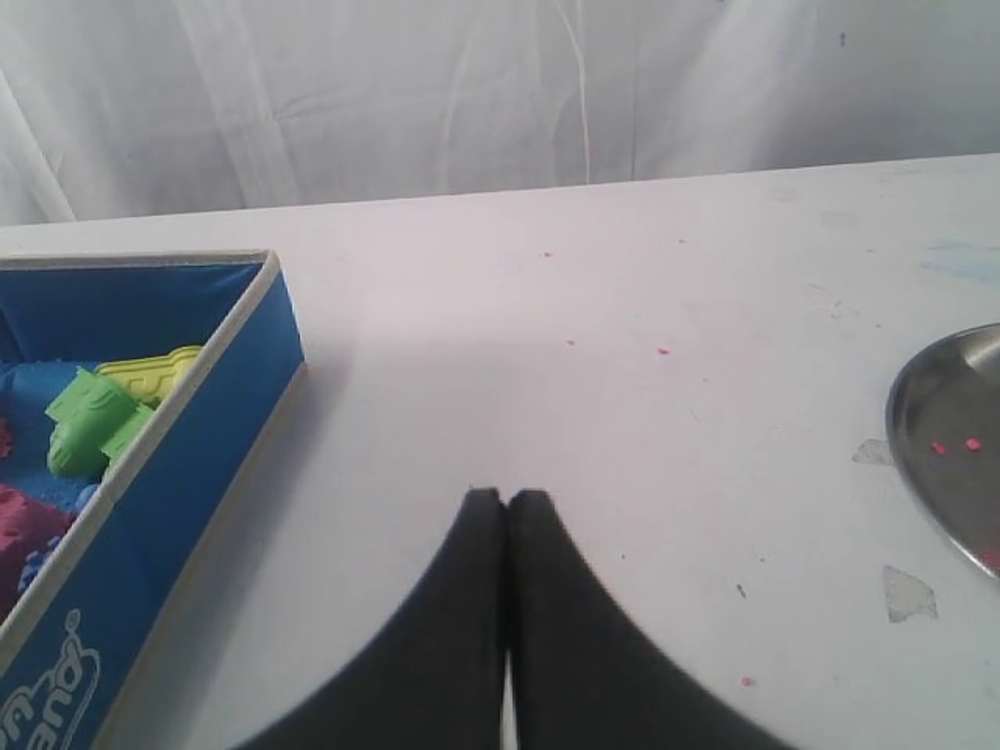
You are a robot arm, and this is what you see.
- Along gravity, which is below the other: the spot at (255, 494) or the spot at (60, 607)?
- The spot at (255, 494)
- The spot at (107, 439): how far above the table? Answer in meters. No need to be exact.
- 0.03 m
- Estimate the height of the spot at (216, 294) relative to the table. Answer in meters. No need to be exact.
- 0.06 m
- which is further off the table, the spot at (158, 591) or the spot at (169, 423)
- The spot at (169, 423)
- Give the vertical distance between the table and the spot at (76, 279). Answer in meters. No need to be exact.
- 0.07 m
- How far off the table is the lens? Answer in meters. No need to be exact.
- 0.30 m
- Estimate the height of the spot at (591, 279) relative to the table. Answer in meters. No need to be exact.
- 0.00 m
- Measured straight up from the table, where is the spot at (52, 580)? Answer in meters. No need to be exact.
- 0.08 m
